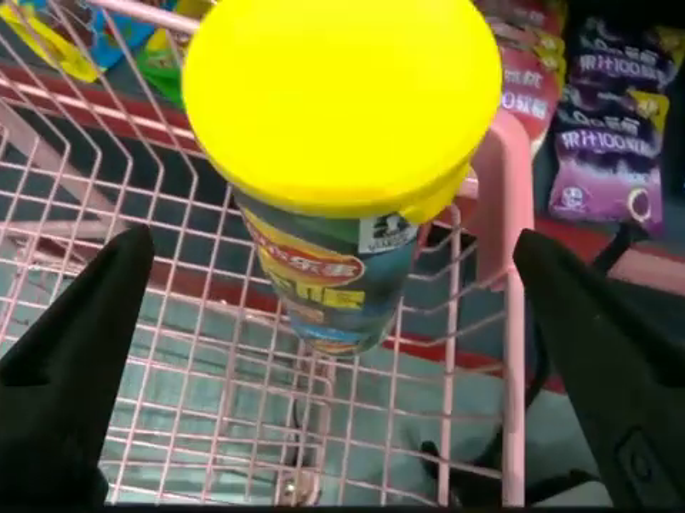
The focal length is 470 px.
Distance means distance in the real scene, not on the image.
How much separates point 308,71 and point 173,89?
0.361 m

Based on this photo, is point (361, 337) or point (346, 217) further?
point (361, 337)

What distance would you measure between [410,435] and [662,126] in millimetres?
666

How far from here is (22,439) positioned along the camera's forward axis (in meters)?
0.066

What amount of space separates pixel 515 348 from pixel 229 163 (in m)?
0.135

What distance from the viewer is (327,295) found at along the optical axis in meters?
0.153

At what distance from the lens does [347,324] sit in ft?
0.627

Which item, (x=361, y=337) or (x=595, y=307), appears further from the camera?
(x=361, y=337)

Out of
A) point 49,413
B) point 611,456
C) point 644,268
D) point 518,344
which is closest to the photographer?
point 49,413

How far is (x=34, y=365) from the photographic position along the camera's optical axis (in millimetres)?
81

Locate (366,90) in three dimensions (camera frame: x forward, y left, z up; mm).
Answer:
(100, -5, 35)

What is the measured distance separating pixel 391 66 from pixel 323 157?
0.99 inches

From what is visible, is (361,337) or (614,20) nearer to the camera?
(361,337)

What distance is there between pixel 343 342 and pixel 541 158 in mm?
345

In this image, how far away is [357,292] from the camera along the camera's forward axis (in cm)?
15.2

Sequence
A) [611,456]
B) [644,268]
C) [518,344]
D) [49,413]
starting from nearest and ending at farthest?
[49,413] → [611,456] → [518,344] → [644,268]

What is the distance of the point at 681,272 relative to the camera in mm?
483

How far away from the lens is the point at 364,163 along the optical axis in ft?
0.317

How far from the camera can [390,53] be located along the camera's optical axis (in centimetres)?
10.2

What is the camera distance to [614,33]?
534 millimetres

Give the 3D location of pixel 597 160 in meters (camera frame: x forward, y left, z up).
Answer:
(0.469, -0.242, 0.092)

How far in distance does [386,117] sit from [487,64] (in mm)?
25

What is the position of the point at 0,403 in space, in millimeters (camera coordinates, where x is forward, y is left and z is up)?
(72, 56, -24)
